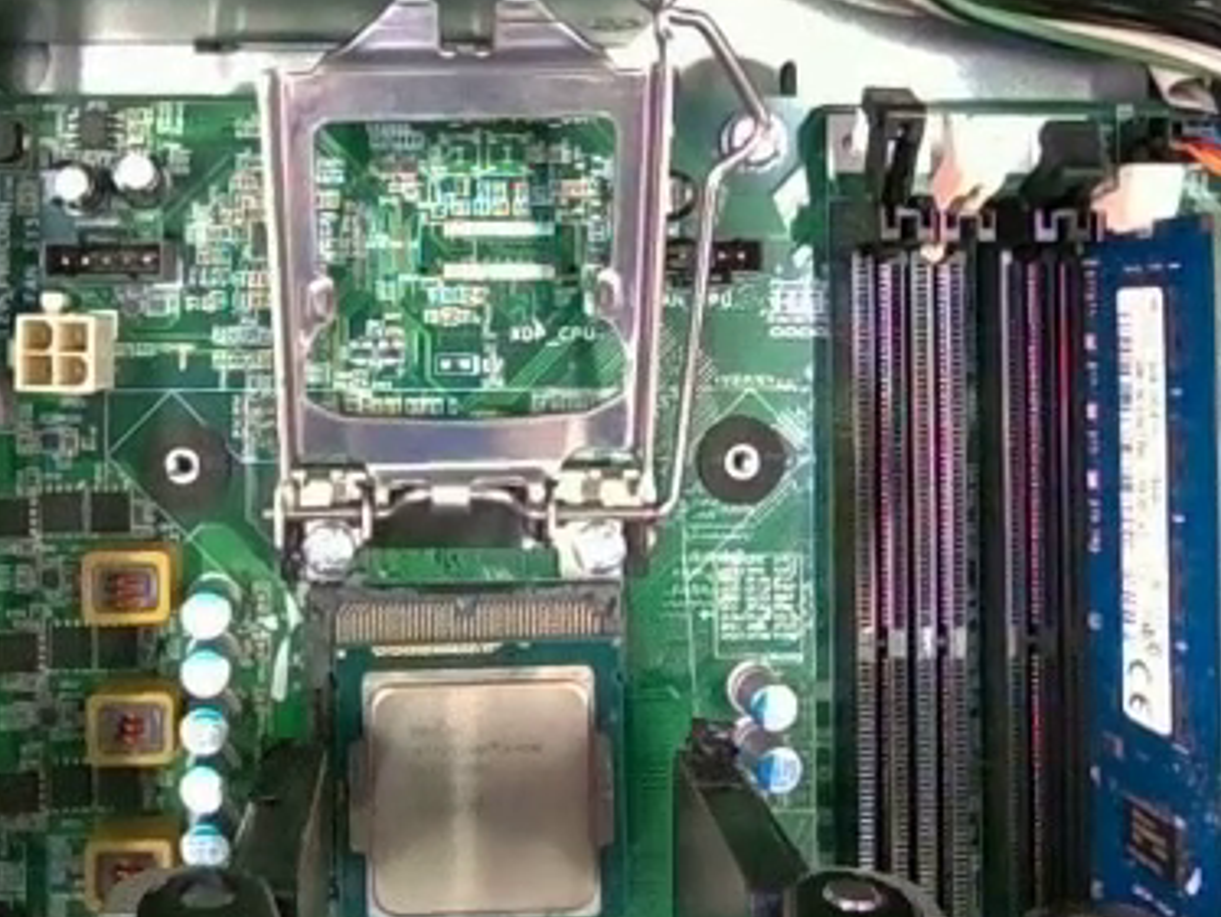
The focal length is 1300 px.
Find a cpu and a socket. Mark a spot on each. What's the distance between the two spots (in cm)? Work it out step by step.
Cpu: pixel (484, 791), depth ≈ 16.8 cm
Socket: pixel (484, 624), depth ≈ 17.1 cm
Gap across the image ≈ 2.1 cm
Depth gap = 17.1 - 16.8 = 0.3 cm
Distance = sqrt(gap across the image^2 + depth gap^2) = sqrt(2.1^2 + 0.3^2) = 2.1 cm
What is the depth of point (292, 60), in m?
0.178
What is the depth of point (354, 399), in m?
0.175
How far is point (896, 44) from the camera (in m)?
0.189
